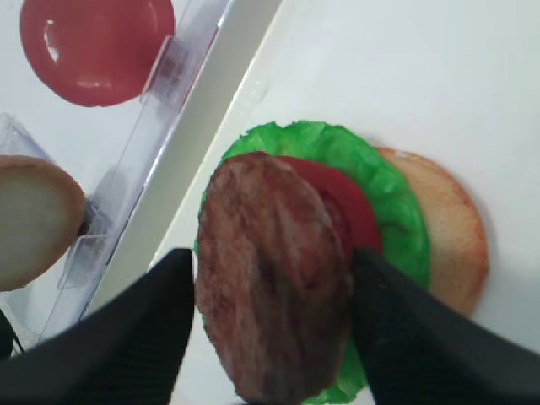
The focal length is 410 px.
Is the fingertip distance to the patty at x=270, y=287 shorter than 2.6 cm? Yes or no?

yes

